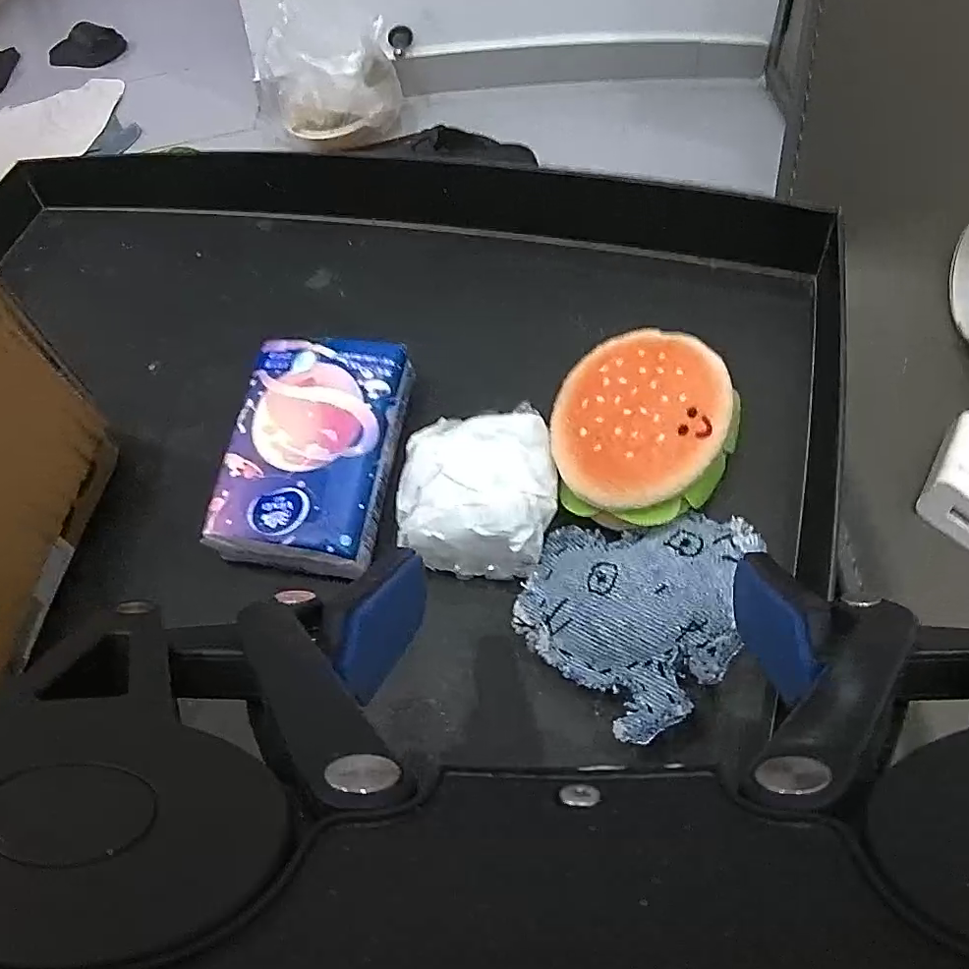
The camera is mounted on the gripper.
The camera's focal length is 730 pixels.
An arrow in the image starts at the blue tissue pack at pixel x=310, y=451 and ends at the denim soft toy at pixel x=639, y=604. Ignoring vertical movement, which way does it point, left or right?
right
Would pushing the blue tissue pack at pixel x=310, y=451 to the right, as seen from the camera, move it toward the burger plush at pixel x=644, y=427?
yes
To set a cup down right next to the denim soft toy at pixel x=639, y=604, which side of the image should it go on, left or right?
right
